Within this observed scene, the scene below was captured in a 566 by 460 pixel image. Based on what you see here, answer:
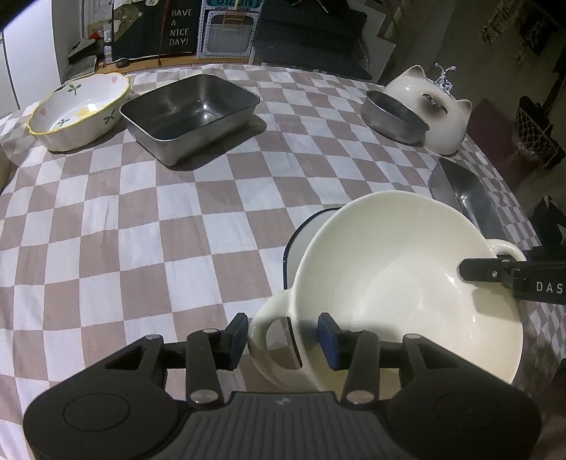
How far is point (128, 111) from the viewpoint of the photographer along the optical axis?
21.4 cm

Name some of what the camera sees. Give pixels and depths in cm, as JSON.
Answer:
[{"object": "flowered ceramic dish", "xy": [78, 109], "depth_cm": 24.1}, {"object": "steel rectangular pan", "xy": [191, 109], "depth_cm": 28.3}, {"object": "checked tablecloth", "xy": [141, 230], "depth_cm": 19.8}, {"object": "white blue-rimmed dish", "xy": [301, 241], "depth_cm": 17.2}, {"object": "cream two-handled bowl", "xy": [406, 283], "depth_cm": 19.5}, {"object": "steel oval bowl", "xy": [393, 117], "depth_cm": 32.3}]

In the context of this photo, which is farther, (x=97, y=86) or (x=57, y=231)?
(x=97, y=86)

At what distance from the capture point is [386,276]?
0.640 ft

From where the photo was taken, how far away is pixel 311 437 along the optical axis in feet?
0.154

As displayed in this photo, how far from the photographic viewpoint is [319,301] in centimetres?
16.3

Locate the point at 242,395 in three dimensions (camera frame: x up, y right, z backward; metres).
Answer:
(-0.035, -0.010, -0.062)

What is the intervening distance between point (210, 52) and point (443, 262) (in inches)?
76.72

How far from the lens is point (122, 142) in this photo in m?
0.239

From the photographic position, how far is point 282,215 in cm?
23.7

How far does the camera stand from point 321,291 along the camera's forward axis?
165mm

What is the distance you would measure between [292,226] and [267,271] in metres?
0.051

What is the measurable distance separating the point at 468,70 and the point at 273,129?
8.819ft

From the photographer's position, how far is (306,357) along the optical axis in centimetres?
12.6

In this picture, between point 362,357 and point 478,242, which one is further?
point 478,242

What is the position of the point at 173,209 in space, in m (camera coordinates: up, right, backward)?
(0.043, -0.095, -0.215)

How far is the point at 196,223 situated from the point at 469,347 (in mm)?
251

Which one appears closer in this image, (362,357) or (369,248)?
(362,357)
